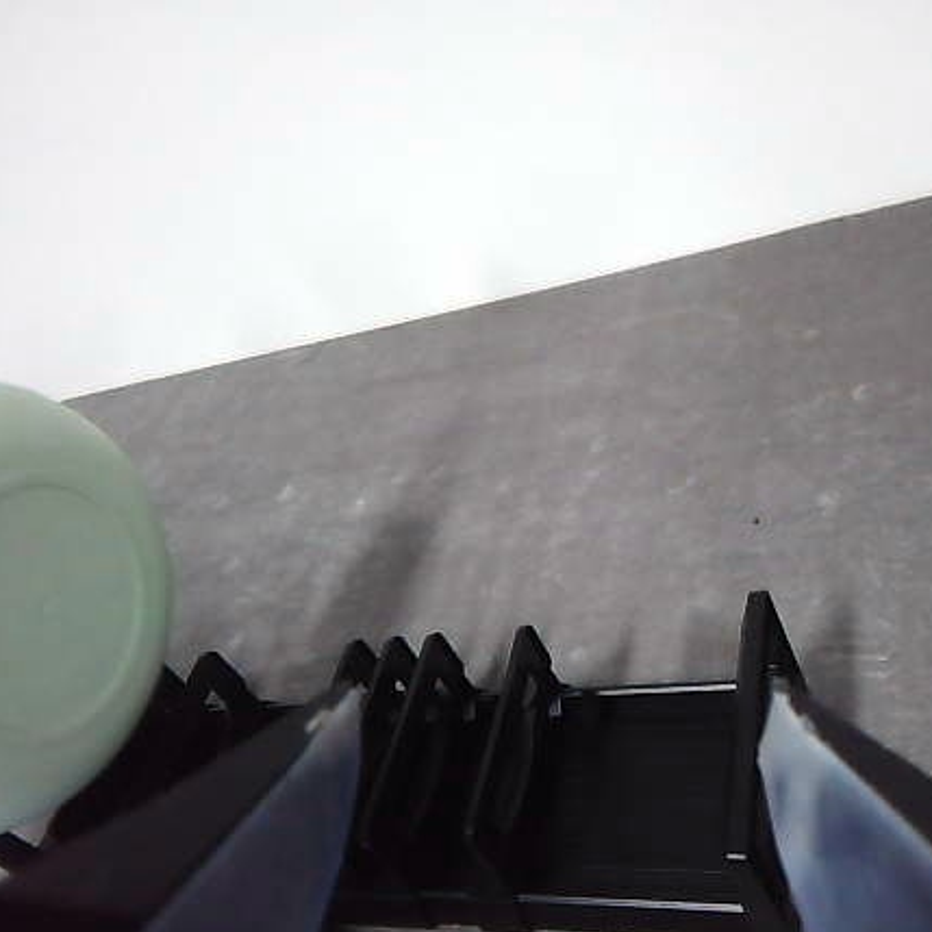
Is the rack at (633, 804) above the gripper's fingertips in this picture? No.
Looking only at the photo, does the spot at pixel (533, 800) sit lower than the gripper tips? Yes.
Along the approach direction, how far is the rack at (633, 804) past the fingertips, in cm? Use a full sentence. Along the tool axis, the rack at (633, 804) sits beyond the tool tip by 25.4 cm.
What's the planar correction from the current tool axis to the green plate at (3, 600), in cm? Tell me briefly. Shift 21.5 cm to the left and 9.4 cm down.
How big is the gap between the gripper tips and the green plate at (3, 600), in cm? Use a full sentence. The gap between the jaw tips and the green plate at (3, 600) is about 32.5 cm.
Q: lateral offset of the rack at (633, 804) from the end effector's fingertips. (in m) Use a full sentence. I need to move sideways to line up with the rack at (633, 804), and the move is 0.032 m to the right.
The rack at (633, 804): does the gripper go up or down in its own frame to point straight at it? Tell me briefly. Move down.
